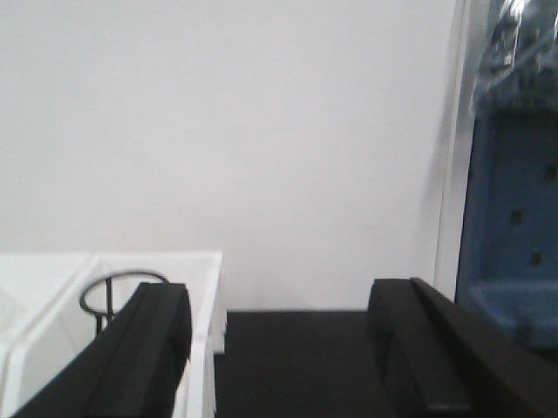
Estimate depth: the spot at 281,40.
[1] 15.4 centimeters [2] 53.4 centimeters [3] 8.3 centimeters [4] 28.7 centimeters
2
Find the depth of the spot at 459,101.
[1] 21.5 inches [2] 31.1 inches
1
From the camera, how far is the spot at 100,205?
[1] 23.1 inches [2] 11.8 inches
1
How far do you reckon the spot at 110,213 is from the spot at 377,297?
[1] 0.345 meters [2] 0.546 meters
2
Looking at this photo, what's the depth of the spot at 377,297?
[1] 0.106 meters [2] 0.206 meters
1
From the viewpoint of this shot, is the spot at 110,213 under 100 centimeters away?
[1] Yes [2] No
1
